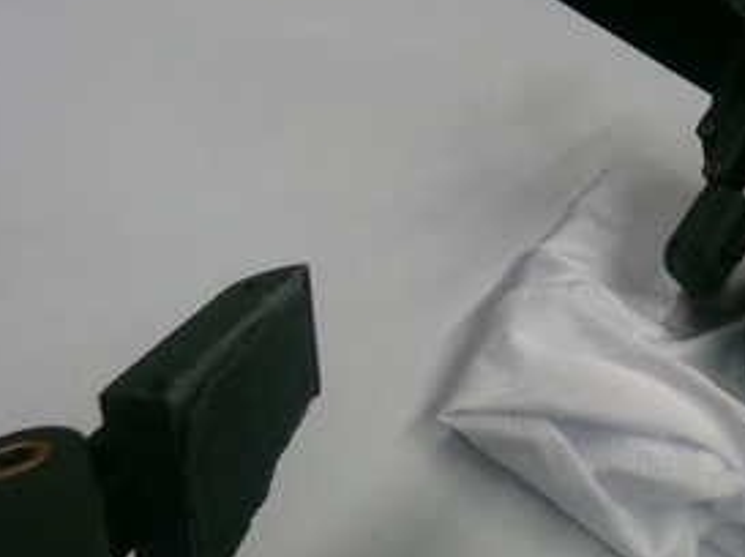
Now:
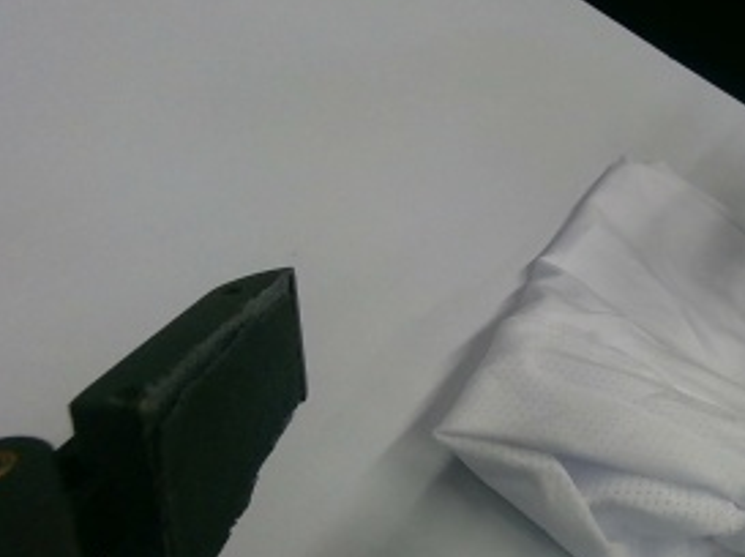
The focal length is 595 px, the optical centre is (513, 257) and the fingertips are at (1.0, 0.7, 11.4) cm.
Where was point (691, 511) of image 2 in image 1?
[690, 476]
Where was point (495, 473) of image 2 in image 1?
[500, 448]
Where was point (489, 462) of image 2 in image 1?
[493, 438]
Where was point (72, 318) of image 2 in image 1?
[98, 310]
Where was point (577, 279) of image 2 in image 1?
[570, 267]
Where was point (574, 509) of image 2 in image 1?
[577, 476]
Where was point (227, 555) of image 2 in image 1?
[250, 541]
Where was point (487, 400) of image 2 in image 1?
[488, 377]
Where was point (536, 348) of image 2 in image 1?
[534, 328]
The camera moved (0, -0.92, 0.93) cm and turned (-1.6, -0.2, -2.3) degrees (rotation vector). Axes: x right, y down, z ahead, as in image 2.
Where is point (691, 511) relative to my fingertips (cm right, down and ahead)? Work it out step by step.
Match in image 1: (690, 476)
Lens distortion: small
Without the rotation = (690, 476) rotated by (1.6, 0.2, 2.3) degrees = (682, 464)
Disparity in y = 464 - 511 = -47 px
Pixels from centre = 464 - 257 = 207 px
Depth = (focal length * move down - pixels from centre * move ahead) / disparity = (595 * (-0.92) - 207 * 0.93) / (-47) = (-547.4 - 192.51) / (-47) = -739.91 / (-47) = 15.7 cm
Right of the camera = (x - centre x) * depth / focal length = (691 - 513) * 15.7 / 595 = 4.7 cm
Down from the camera = (y - centre y) * depth / focal length = (511 - 257) * 15.7 / 595 = 6.7 cm
From the fingertips = (right, down, depth) - fingertips = (4.7, 6.7, 15.7) - (1.0, 0.7, 11.4) = (3.7, 6.0, 4.3) cm
Is that point where the fingertips would close? no
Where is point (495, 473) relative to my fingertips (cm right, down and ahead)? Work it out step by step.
Match in image 1: (500, 448)
Lens distortion: small
Without the rotation = (500, 448) rotated by (1.6, 0.2, 2.3) degrees = (495, 429)
Disparity in y = 429 - 473 = -44 px
Pixels from centre = 429 - 257 = 172 px
Depth = (focal length * move down - pixels from centre * move ahead) / disparity = (595 * (-0.92) - 172 * 0.93) / (-44) = (-547.4 - 159.96) / (-44) = -707.36 / (-44) = 16.1 cm
Right of the camera = (x - centre x) * depth / focal length = (495 - 513) * 16.1 / 595 = -0.5 cm
Down from the camera = (y - centre y) * depth / focal length = (473 - 257) * 16.1 / 595 = 5.8 cm
From the fingertips = (right, down, depth) - fingertips = (-0.5, 5.8, 16.1) - (1.0, 0.7, 11.4) = (-1.5, 5.1, 4.7) cm
Is that point where the fingertips would close? no
